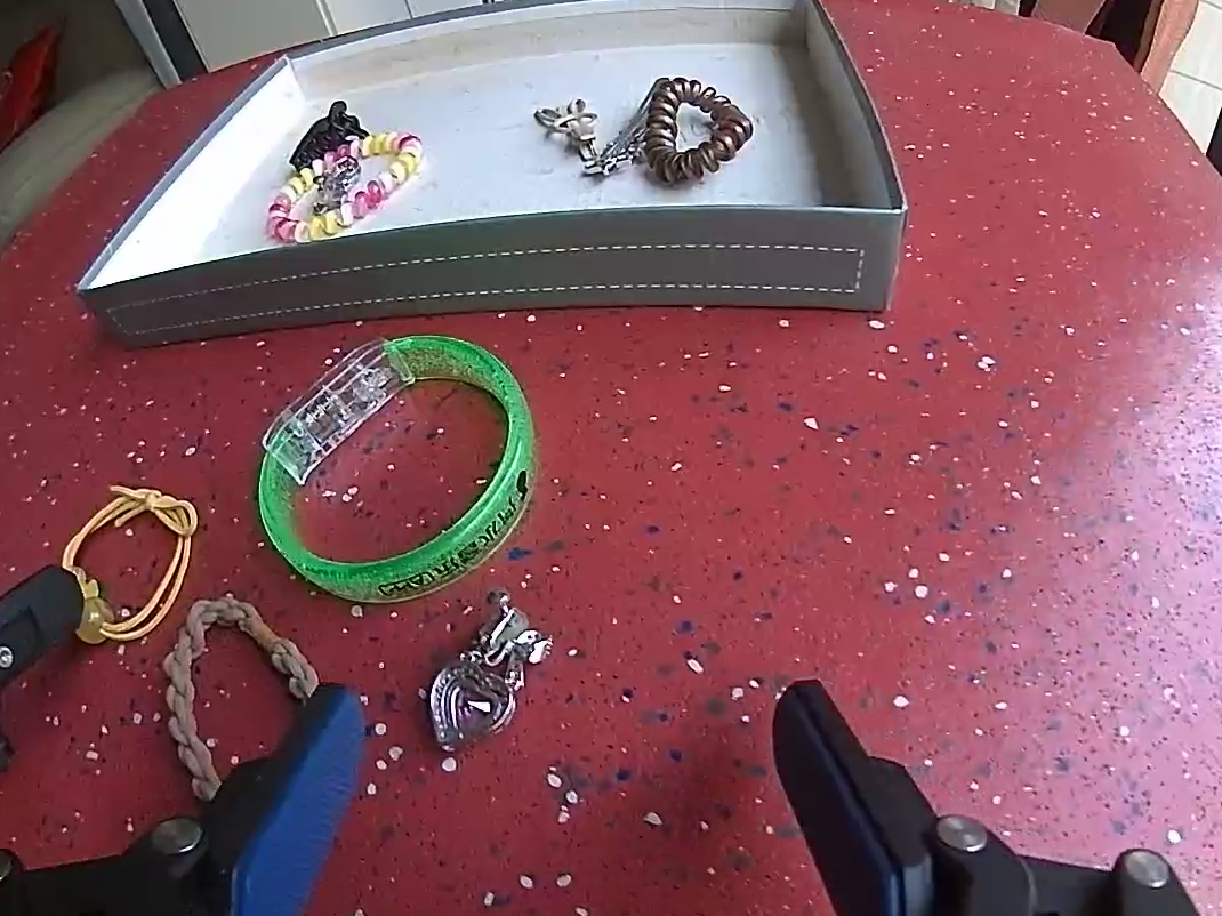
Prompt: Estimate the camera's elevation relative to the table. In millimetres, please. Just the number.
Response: 141

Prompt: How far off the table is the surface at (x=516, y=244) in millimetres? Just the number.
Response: 27

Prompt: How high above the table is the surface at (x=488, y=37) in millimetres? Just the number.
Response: 17

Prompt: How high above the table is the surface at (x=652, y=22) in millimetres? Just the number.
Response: 15

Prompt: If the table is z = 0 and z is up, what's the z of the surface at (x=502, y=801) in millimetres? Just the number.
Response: 0

